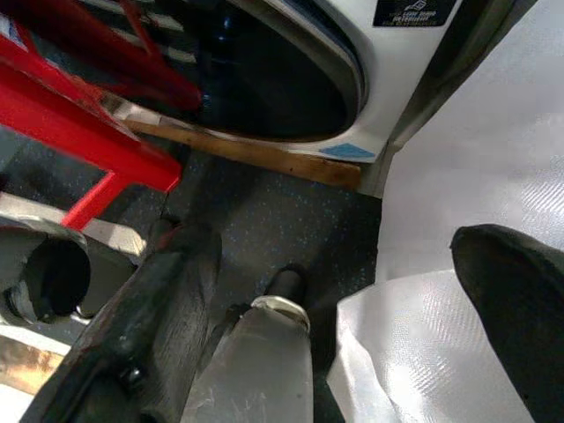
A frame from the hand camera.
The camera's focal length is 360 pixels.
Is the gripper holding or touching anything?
I can't tell for sure from this view whether the gripper is holding or touching anything.

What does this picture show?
A dark speckled floor seen from above, with a red frame on the left, a white panel with a dark rounded window at the top, and shiny white sheet material on the right.

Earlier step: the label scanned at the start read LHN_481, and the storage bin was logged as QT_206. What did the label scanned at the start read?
The label scanned at the start read LHN_481.

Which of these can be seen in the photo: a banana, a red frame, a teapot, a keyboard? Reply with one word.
Frame

From where this photo was taken, how far away is the dark speckled floor at (265,221), in mm? Leave out the unit.
665

